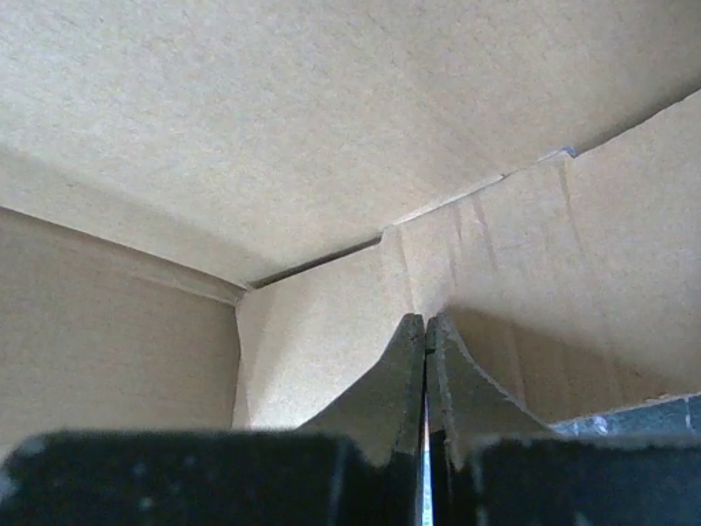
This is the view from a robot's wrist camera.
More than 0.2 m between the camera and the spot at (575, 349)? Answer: no
